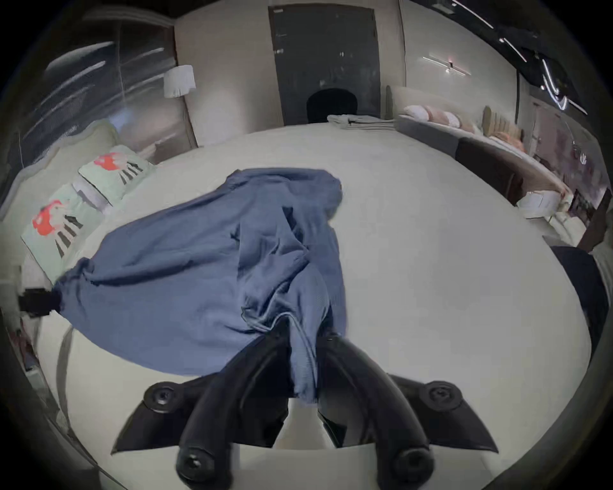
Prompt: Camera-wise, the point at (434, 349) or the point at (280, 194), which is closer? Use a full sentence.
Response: In the comparison between the point at (434, 349) and the point at (280, 194), the closer to the camera is the point at (434, 349).

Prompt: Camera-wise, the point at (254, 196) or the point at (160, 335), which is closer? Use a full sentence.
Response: In the comparison between the point at (254, 196) and the point at (160, 335), the closer to the camera is the point at (160, 335).

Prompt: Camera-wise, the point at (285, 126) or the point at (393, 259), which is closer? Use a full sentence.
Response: In the comparison between the point at (285, 126) and the point at (393, 259), the closer to the camera is the point at (393, 259).

